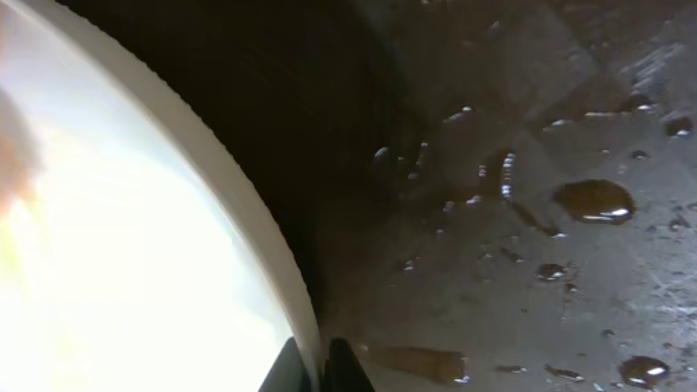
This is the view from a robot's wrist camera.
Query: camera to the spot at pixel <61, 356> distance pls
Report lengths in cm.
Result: 13.1 cm, roughly.
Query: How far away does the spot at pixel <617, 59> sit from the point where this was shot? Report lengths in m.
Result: Close to 0.066 m.
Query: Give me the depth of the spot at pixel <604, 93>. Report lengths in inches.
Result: Close to 2.7 in.
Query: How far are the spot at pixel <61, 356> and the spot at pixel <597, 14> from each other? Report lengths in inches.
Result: roughly 6.2 in
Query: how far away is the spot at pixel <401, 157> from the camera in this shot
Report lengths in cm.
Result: Around 8.1 cm.
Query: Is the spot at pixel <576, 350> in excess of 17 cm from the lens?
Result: No.
